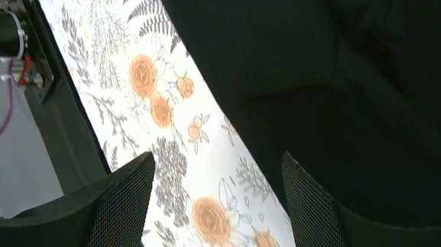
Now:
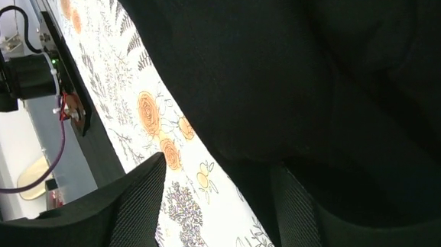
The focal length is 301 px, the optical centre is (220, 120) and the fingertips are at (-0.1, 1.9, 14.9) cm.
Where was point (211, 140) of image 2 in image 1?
[223, 85]
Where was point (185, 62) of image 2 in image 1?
[209, 22]
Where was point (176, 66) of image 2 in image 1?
[200, 26]
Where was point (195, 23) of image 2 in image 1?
out of view
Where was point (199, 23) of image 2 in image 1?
out of view
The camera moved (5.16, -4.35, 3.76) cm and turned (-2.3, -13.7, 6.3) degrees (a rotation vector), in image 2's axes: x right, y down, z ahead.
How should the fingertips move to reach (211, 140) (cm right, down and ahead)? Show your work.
In image 1: (223, 85)
Lens distortion: small
Corrected for the turn = (223, 85) rotated by (2.3, 13.7, -6.3) degrees = (292, 67)
Parallax in x = 292 − 211 = 81 px
Pixels from centre = 292 − 220 = 72 px
Depth = (focal length × move right − pixels from centre × move ahead) / parallax = (301 × 5.16 − 72 × 3.76) / 81 = (1553.16 − 270.72) / 81 = 1282.44 / 81 = 15.8 cm
Right of the camera = (x − centre x) × depth / focal length = (211 − 220) × 15.8 / 301 = -0.5 cm
Down from the camera = (y − centre y) × depth / focal length = (140 − 120) × 15.8 / 301 = 1.0 cm
Offset = (right, down, depth) − fingertips = (-0.5, 1.0, 15.8) − (-0.1, 1.9, 14.9) = (-0.4, -0.9, 0.9) cm
Would closing now pinch that exact spot? maybe
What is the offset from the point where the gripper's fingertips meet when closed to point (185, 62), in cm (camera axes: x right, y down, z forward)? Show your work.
In image 1: (209, 22)
Lens distortion: small
Corrected for the turn = (209, 22) rotated by (2.3, 13.7, -6.3) degrees = (270, 5)
Parallax in x = 270 − 185 = 85 px
Pixels from centre = 270 − 220 = 50 px
Depth = (focal length × move right − pixels from centre × move ahead) / parallax = (301 × 5.16 − 50 × 3.76) / 85 = (1553.16 − 188) / 85 = 1365.16 / 85 = 16.1 cm
Right of the camera = (x − centre x) × depth / focal length = (185 − 220) × 16.1 / 301 = -1.9 cm
Down from the camera = (y − centre y) × depth / focal length = (62 − 120) × 16.1 / 301 = -3.1 cm
Offset = (right, down, depth) − fingertips = (-1.9, -3.1, 16.1) − (-0.1, 1.9, 14.9) = (-1.8, -5.0, 1.2) cm
Would closing now pinch that exact spot? no
